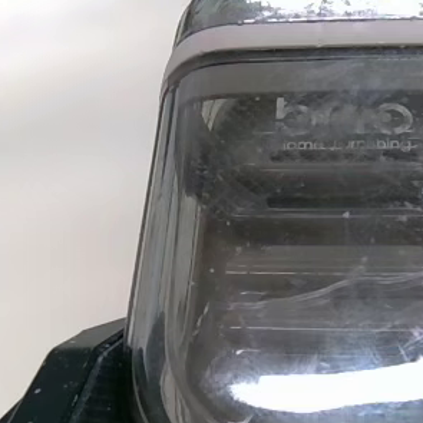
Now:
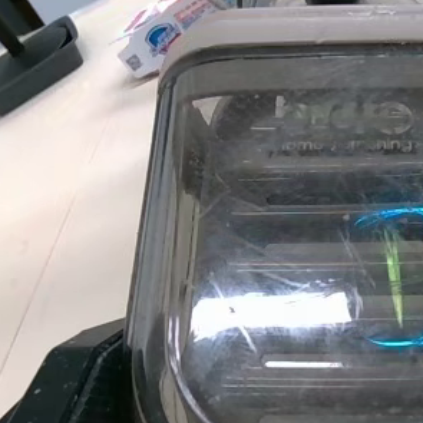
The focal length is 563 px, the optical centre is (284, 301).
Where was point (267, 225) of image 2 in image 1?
moved
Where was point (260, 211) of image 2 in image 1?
moved
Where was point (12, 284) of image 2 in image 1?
out of view
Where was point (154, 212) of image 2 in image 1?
on the gripper
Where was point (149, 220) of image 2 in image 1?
on the gripper
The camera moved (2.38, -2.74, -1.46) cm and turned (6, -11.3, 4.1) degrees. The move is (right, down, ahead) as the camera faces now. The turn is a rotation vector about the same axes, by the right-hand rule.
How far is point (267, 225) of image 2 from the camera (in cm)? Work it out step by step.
Match in image 1: it moved, so can't triangulate
Estimated depth ≈ 8.8 cm
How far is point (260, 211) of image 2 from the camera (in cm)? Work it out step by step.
Match in image 1: it moved, so can't triangulate
Estimated depth ≈ 8.8 cm
